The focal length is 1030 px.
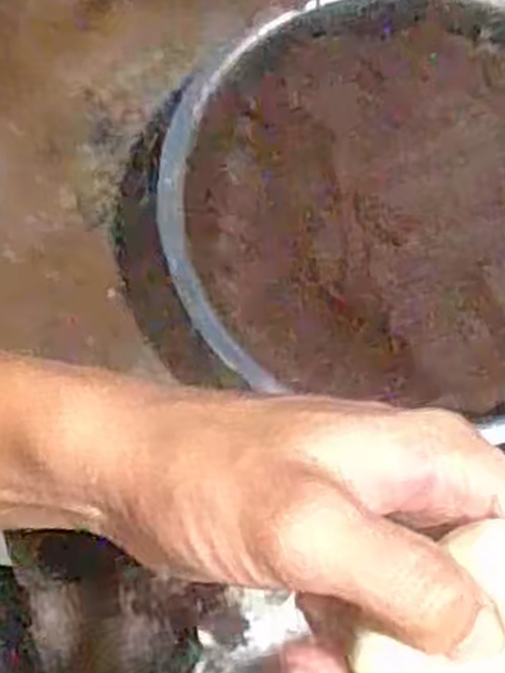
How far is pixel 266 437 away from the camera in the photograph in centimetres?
26.5

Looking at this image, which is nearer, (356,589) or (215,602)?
(356,589)

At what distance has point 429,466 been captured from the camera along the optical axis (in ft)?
0.88

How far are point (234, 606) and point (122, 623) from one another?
81mm

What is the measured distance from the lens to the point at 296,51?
2.462 ft

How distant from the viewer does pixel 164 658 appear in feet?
2.35

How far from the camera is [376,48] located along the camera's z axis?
2.469ft

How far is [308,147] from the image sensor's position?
2.443 feet

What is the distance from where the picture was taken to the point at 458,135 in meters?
0.75

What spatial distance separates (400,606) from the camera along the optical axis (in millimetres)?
229

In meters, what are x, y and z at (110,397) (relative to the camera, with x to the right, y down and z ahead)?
(-0.039, 0.017, 0.287)

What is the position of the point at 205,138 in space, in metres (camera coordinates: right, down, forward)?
(-0.033, -0.141, 0.755)

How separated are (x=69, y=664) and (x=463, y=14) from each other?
1.796 feet

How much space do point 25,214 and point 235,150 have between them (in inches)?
8.10

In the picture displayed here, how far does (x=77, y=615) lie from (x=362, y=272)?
1.048 ft

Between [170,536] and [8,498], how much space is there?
7.3 cm

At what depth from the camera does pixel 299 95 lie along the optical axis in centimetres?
74.8

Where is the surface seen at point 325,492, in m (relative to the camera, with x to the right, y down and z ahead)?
(0.018, 0.037, 0.242)

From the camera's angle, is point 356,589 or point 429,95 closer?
point 356,589

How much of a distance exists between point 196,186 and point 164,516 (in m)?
0.51
